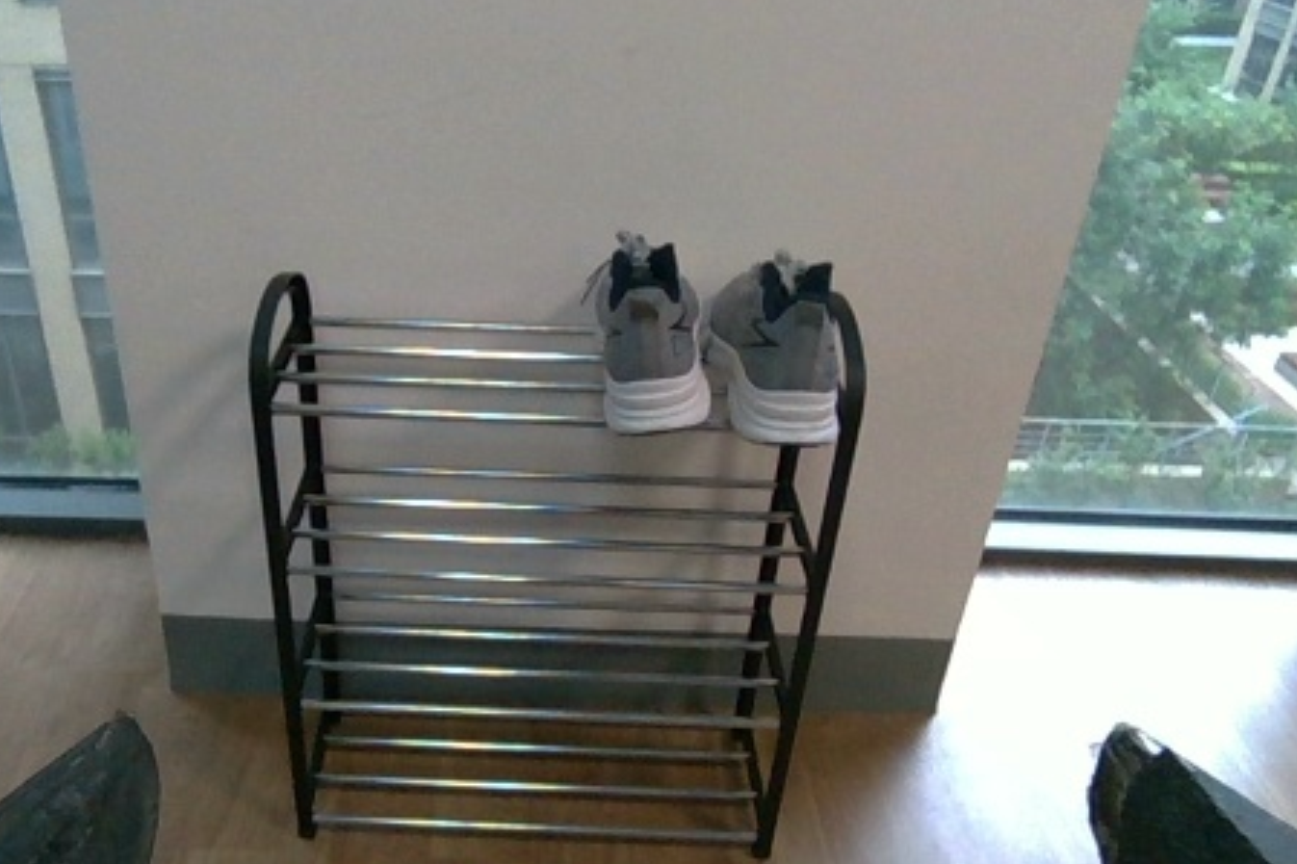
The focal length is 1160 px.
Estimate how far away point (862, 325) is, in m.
1.033
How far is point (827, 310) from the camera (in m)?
0.850
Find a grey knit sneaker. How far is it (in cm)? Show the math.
Pixel: (772, 316)
Edges: (774, 261), (774, 443)
Apparent span = 443 - 261 = 182 px
True span ≈ 14.2 cm
Distance from the camera = focal length · true span / apparent span = 1160 · 14.2 / 182 = 90.5 cm
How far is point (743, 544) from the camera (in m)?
1.174
